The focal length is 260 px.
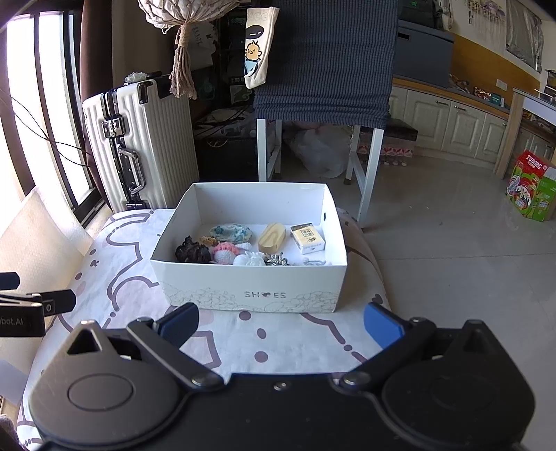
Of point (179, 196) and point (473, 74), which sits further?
point (473, 74)

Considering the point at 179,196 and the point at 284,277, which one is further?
the point at 179,196

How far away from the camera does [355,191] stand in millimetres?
1124

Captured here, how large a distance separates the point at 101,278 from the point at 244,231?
0.365 m

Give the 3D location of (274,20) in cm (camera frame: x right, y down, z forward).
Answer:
(-2.0, -49.7, 42.8)

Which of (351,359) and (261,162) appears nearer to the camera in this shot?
(351,359)

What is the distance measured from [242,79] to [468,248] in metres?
1.337

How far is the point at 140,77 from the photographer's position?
0.544 meters

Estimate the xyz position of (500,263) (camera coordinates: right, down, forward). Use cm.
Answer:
(87.5, 9.4, 76.5)

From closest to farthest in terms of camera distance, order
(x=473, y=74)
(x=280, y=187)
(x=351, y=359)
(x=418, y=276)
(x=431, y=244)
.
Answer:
(x=351, y=359) → (x=280, y=187) → (x=418, y=276) → (x=431, y=244) → (x=473, y=74)

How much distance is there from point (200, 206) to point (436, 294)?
2.341 feet

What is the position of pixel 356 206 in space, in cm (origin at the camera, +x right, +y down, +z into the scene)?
(30.3, -13.9, 103.6)

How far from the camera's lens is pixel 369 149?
50.77 inches

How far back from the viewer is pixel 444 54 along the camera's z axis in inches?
40.48

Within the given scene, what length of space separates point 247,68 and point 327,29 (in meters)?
0.229

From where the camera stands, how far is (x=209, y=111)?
1192mm

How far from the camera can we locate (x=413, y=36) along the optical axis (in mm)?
999

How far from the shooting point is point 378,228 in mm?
918

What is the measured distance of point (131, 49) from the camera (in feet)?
2.005

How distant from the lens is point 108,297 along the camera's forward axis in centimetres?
45.2

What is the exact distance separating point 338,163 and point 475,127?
1220 mm

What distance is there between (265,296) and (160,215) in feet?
1.421

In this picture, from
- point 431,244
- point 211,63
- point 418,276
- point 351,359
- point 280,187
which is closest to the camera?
point 351,359
